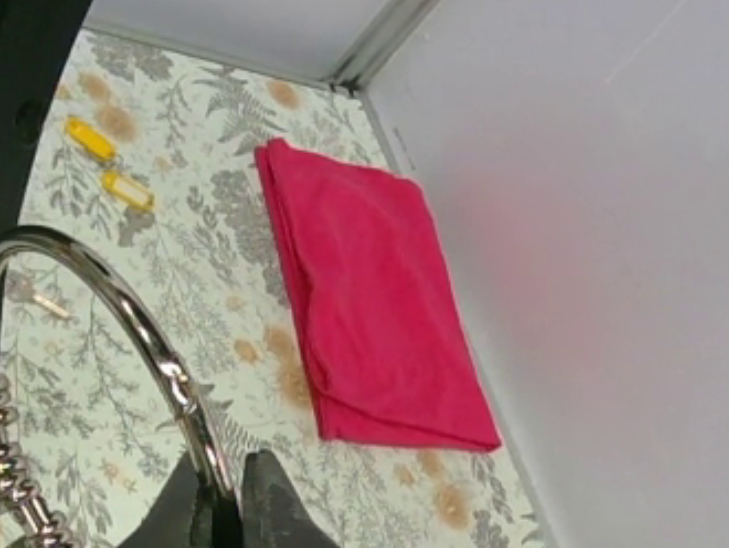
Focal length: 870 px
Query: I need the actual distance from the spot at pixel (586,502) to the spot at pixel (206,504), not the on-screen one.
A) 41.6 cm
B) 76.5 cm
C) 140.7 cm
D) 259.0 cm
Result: B
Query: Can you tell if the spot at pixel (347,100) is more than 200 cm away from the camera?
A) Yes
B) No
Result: B
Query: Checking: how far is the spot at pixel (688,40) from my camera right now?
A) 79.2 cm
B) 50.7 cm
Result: A
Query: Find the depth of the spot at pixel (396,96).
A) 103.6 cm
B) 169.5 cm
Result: A
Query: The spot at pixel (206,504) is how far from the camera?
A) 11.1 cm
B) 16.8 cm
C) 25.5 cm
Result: A
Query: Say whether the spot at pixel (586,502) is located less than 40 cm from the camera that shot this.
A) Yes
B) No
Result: B
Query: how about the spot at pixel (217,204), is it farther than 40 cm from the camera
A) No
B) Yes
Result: B
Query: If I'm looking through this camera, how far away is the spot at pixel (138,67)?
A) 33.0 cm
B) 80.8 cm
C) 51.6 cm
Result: B
